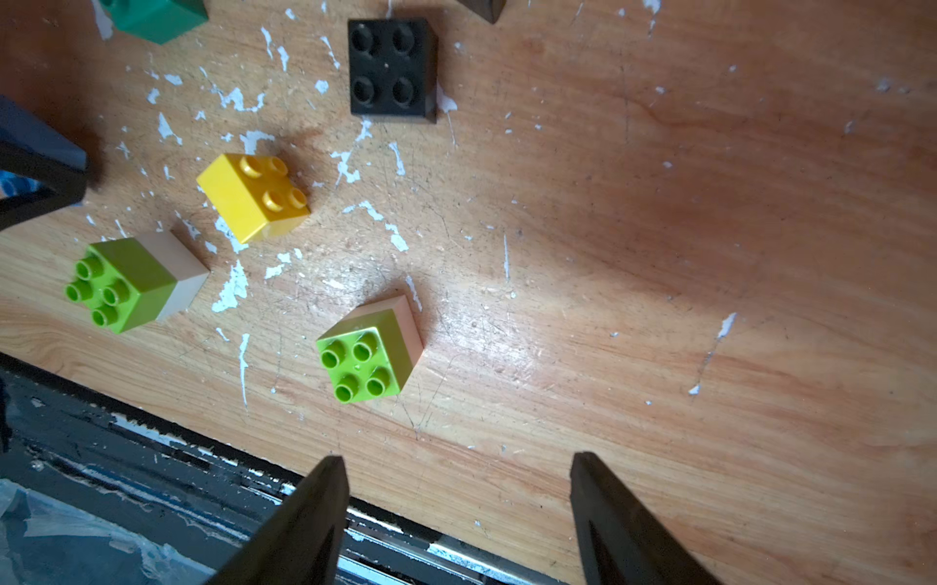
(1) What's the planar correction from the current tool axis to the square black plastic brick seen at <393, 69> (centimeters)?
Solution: 2.7 centimeters to the left and 10.1 centimeters up
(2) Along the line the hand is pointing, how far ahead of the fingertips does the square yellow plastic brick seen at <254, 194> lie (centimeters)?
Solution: 8.1 centimeters
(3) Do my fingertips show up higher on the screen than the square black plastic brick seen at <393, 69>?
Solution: no
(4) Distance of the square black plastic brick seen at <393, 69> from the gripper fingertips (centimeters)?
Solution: 13.7 centimeters
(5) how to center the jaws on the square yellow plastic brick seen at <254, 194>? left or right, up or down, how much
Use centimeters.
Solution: 9.0 centimeters to the left and 5.7 centimeters up
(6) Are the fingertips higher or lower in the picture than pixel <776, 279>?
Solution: lower
